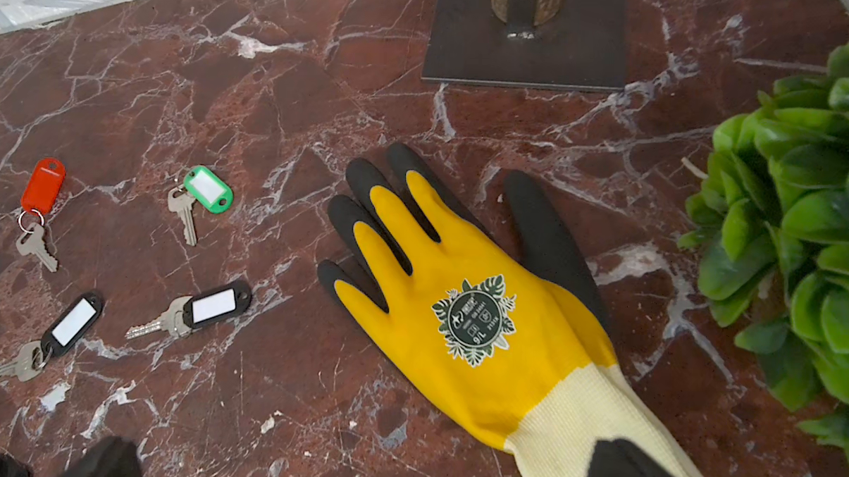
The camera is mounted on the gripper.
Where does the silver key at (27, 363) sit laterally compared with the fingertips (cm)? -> Left by 24.0 centimeters
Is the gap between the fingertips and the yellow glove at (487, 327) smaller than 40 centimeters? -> Yes
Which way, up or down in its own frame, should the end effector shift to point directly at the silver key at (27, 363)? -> Down
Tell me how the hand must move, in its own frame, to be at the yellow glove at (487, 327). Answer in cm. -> Right by 6.6 centimeters / down by 9.0 centimeters / forward by 13.5 centimeters
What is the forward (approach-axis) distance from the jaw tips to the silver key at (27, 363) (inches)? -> Approximately 7.3 inches
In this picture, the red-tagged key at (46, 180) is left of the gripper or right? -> Left
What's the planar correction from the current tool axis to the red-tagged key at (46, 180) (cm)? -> Left by 26.9 centimeters / down by 8.7 centimeters
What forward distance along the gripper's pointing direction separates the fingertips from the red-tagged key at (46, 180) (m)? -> Approximately 0.295 meters
